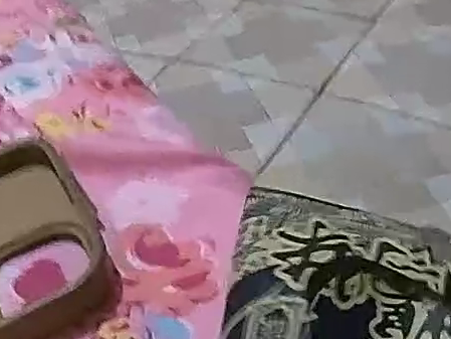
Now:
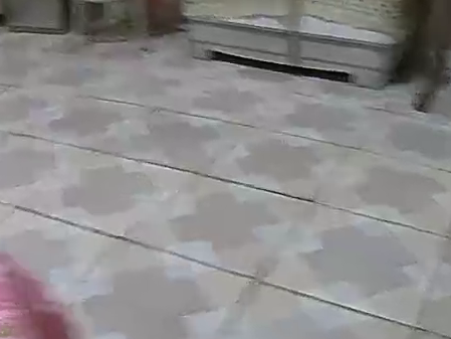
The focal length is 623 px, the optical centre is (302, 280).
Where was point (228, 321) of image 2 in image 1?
[293, 129]
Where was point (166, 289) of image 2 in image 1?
[222, 102]
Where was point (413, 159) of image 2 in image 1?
out of view
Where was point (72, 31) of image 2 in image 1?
out of view
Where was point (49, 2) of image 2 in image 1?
out of view
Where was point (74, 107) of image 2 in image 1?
out of view
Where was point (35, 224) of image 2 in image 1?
hidden
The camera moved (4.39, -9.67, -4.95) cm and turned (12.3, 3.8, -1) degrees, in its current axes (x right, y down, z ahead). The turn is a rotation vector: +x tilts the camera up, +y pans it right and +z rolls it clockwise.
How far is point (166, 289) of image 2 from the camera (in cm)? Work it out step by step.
Same point in image 1: (222, 102)
Lens distortion: too large to triangulate
Depth by eye ≈ 110.6 cm
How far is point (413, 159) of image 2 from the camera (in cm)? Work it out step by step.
Same point in image 1: out of view, so can't triangulate
Depth by eye ≈ 156.6 cm
